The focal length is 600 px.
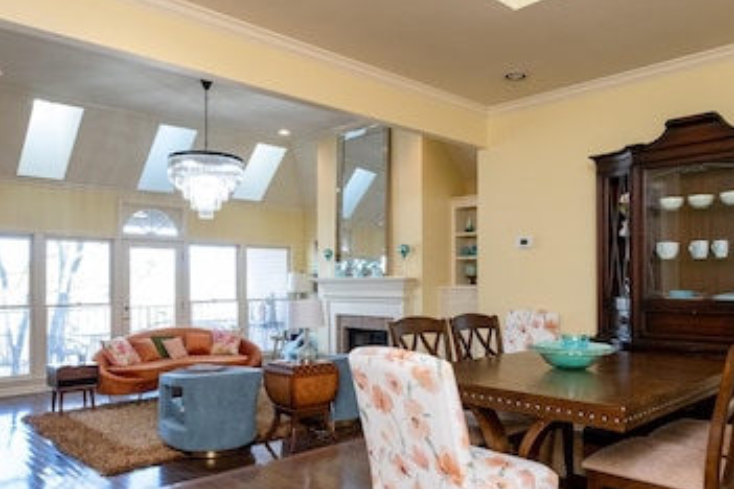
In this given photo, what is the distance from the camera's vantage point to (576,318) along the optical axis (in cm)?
478

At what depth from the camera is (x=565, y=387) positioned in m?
2.41

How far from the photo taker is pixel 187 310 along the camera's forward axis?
884 centimetres

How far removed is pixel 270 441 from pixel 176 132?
4.94m

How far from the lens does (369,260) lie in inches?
274

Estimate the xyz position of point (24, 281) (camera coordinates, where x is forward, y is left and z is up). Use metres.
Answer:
(7.51, 4.32, -0.48)

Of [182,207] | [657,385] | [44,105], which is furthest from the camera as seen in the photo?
[182,207]

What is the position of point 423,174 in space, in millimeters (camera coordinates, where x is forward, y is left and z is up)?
(6526, -612, 735)

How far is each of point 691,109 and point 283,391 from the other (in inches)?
144

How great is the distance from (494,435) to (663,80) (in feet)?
10.5

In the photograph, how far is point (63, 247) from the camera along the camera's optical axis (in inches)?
309

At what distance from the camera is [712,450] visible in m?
2.13

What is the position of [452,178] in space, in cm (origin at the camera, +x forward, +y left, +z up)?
(690, -98, 73)

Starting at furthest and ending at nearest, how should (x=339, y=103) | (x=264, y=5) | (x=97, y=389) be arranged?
(x=97, y=389) → (x=339, y=103) → (x=264, y=5)

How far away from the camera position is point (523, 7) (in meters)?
3.55

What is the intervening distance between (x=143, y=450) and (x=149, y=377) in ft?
6.63

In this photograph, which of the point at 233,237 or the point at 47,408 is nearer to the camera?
the point at 47,408

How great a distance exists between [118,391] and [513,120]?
473 cm

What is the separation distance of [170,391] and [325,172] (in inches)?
153

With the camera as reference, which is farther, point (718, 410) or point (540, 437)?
point (540, 437)

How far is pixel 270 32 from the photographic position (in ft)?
12.8

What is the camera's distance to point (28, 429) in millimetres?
5266

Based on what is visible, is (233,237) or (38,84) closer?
(38,84)
